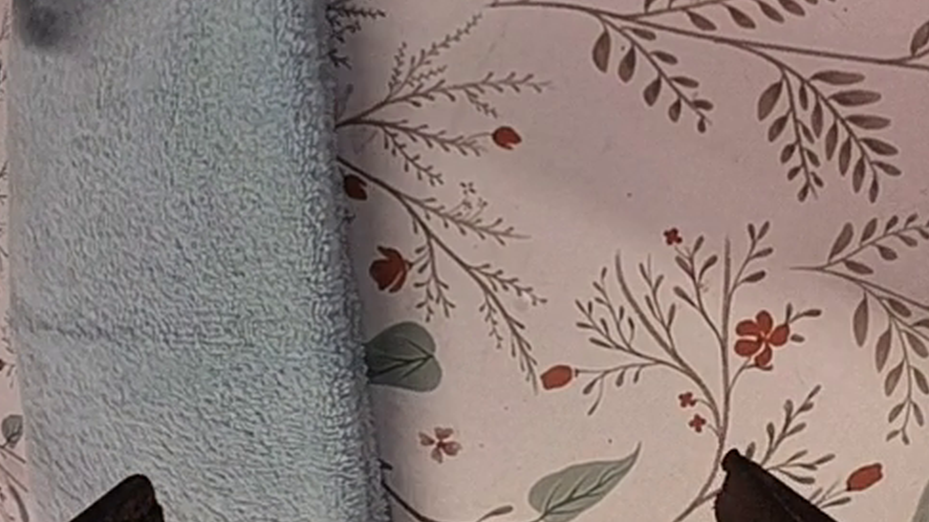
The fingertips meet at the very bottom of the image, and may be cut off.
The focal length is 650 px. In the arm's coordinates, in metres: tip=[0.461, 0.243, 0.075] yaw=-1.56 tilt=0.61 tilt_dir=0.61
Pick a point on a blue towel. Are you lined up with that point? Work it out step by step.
Blue towel: pixel (186, 301)
Going straight down, the gripper lands at: (540, 400)
Gap right in the image ≈ -0.112 m
Gap up in the image ≈ 0.021 m
Image right, in the arm's axes = (cos(yaw), sin(yaw)) = (cos(-1.56), sin(-1.56)) = (0.011, -1.000)
Image up, in the arm's axes = (-sin(yaw), cos(yaw)) = (1.000, 0.011)
Move = gap right · image right + gap up · image up = -0.112 · (0.011, -1.000) + 0.021 · (1.000, 0.011) = (0.020, 0.112) m
Target = tip + move = (0.461, 0.243) + (0.020, 0.112) = (0.481, 0.355) m
Distance to move = √(0.020² + 0.112²) = 0.114 m
Lined up (within 0.02 m)? 0.114 ≥ 0.02, so no
